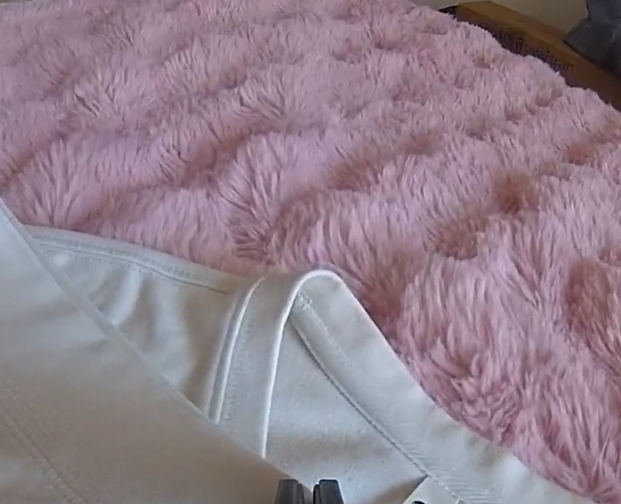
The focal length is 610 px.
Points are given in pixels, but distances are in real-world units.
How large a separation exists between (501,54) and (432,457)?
487 millimetres

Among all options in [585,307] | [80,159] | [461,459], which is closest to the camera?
[461,459]

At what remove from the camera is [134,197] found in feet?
0.936

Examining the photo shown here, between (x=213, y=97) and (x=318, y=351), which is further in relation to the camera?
(x=213, y=97)

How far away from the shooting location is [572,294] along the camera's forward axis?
0.273 metres

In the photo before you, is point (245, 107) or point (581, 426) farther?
point (245, 107)

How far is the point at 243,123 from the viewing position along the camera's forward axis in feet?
1.170

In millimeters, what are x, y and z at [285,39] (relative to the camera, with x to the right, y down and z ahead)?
(-19, -170, 466)

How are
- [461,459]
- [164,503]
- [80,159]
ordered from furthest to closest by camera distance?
[80,159] > [461,459] > [164,503]

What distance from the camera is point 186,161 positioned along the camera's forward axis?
0.320 metres

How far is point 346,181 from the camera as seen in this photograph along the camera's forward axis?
12.63 inches

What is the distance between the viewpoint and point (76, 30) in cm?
43.4

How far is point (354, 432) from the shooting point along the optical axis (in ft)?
0.636

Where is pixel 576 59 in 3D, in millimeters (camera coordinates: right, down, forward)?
(530, -406, 1115)

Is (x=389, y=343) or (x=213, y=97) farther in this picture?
(x=213, y=97)

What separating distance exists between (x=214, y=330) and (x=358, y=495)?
8.4 centimetres

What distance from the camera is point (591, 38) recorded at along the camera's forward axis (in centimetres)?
110.2

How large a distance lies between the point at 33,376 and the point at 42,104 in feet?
0.687

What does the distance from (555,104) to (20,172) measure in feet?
1.430

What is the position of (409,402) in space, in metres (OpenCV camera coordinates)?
(0.035, 0.052, 0.207)

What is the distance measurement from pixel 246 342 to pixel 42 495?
0.288 feet

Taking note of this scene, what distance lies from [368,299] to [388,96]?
245 millimetres

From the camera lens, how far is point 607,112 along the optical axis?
538 millimetres
